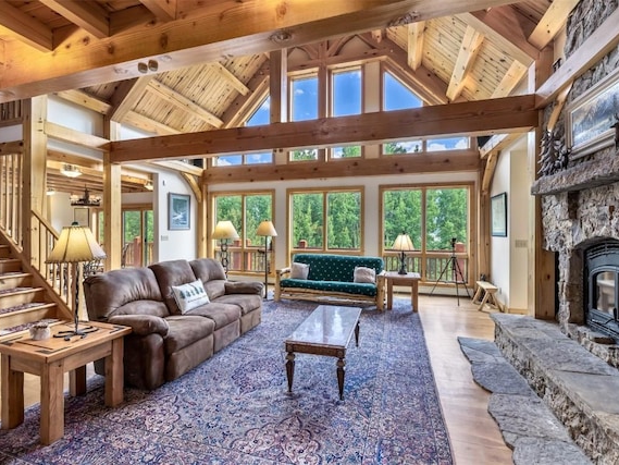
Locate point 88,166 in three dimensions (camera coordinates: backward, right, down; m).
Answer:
(-5.49, -3.75, -1.13)

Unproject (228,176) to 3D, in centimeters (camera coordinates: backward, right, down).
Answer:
(-773, -193, -134)

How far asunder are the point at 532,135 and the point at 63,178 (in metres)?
9.13

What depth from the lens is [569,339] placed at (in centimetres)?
282

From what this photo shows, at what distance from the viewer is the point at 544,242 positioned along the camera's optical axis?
3.43 metres

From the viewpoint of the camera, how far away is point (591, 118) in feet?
8.49

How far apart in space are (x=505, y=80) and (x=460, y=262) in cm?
336

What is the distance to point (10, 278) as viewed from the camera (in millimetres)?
4021

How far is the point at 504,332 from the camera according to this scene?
3.24 meters

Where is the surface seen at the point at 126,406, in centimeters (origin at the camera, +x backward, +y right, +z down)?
(-239, -135, 129)

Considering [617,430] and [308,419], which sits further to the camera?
[308,419]

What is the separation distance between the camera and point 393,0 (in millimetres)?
1800

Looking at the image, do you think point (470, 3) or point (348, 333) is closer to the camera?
point (470, 3)

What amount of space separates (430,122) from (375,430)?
11.2 feet

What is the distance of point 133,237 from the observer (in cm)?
871

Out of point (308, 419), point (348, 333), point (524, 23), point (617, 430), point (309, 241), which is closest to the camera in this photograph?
point (617, 430)

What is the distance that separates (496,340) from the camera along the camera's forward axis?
3.60 meters

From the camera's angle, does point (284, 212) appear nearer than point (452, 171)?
No

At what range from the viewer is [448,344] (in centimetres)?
373

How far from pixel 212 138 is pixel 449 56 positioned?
156 inches

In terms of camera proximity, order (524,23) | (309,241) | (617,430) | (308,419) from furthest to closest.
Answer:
(309,241)
(524,23)
(308,419)
(617,430)

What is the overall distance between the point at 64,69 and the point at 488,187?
6.38m

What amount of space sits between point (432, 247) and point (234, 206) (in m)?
4.73
